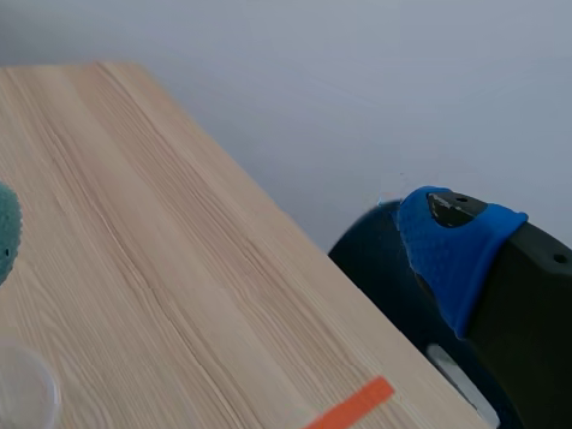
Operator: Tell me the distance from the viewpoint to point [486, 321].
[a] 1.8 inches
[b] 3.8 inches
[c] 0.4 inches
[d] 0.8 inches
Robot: b
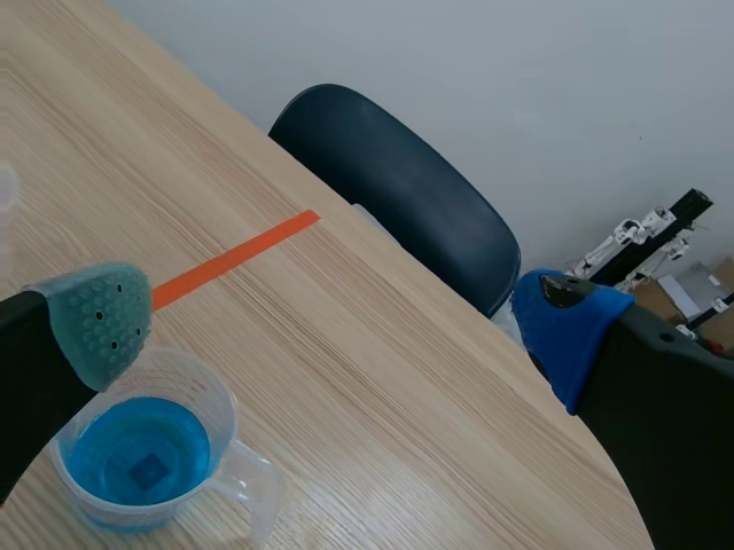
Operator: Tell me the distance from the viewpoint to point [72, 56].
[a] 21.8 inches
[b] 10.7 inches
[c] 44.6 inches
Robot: a
